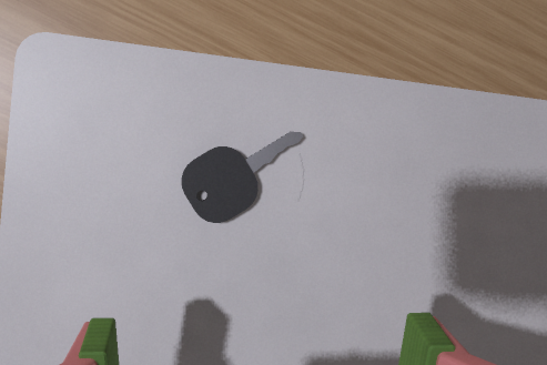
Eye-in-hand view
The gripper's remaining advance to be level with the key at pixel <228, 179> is 5.6 centimeters.
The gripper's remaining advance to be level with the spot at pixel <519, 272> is 5.2 centimeters.
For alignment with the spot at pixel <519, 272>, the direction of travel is right.
